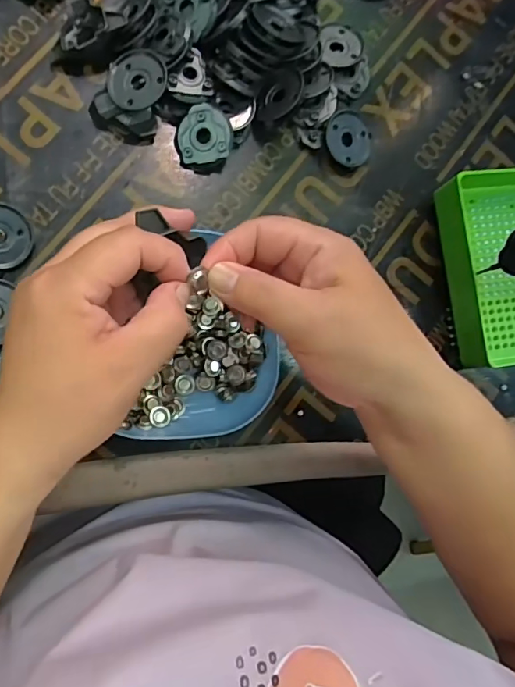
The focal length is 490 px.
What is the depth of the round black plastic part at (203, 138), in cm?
36.4
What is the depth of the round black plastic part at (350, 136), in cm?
38.0
